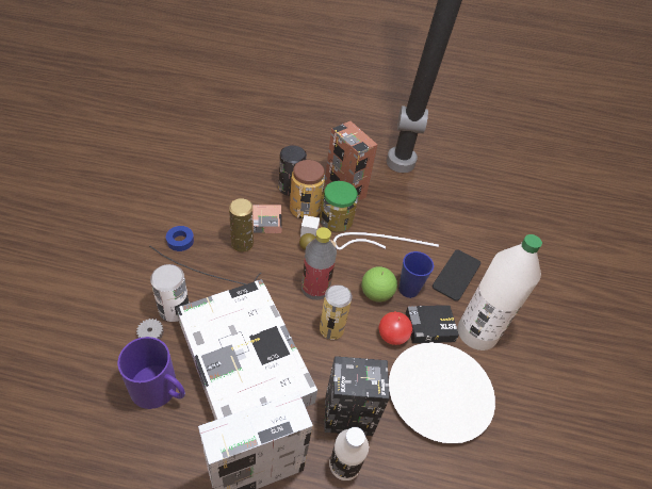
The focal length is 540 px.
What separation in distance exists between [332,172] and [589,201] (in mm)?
706

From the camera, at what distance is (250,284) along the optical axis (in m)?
1.146

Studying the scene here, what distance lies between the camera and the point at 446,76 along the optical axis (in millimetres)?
1833

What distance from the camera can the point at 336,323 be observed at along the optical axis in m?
1.094

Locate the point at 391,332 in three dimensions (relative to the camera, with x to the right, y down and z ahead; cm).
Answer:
(13.3, 18.1, 111.5)

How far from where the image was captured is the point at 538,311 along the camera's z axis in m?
1.250

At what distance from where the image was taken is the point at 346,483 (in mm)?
969

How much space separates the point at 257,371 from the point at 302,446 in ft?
0.652

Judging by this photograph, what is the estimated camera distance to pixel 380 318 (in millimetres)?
1197

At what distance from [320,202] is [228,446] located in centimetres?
69.4

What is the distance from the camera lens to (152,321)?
1.116 metres

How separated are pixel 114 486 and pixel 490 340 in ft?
2.523

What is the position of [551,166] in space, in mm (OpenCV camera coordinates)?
(643, -222, 1580)

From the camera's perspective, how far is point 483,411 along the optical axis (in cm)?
106.9

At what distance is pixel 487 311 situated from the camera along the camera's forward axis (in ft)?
3.522

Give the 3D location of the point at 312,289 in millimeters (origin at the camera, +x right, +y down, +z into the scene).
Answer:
(-29, 98, 1179)

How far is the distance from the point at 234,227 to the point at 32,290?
45.9 centimetres

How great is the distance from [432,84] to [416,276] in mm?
461
